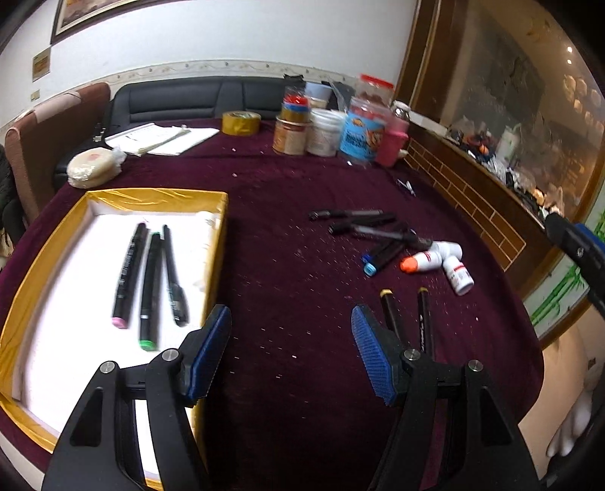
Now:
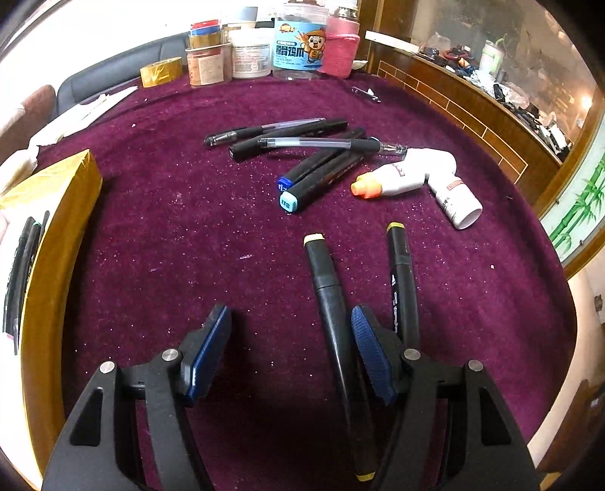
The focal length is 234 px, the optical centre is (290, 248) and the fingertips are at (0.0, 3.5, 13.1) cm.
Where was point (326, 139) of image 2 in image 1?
[388, 231]
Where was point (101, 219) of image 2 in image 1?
[237, 251]
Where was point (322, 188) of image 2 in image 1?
[386, 263]
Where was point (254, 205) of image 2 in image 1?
[348, 268]
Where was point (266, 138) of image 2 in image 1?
[353, 224]
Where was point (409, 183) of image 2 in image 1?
[432, 265]
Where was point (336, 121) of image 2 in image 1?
[389, 214]
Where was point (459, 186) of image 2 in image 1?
[461, 268]
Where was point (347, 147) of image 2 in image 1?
[400, 238]
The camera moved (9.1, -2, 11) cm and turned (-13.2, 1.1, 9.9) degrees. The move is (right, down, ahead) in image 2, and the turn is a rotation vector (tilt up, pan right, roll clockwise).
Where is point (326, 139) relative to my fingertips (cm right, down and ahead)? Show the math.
Match in image 1: (388, 231)
Lens distortion: too large to triangulate
Estimated depth ~ 19.3 cm
Right of the camera ~ 3.2 cm
Down from the camera ~ -9.8 cm
Offset = (right, down, depth) - fingertips = (3.2, -9.8, 19.3) - (0.0, 3.5, 13.1) = (3.2, -13.3, 6.2) cm
Between the fingers? no
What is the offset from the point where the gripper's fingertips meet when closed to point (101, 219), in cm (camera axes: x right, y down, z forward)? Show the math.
Match in image 1: (237, 251)
Lens distortion: too large to triangulate
Estimated depth ~ 15.2 cm
Right of the camera ~ -16.5 cm
Down from the camera ~ -2.6 cm
Offset = (right, down, depth) - fingertips = (-16.5, -2.6, 15.2) - (0.0, 3.5, 13.1) = (-16.5, -6.1, 2.1) cm
Between the fingers? no
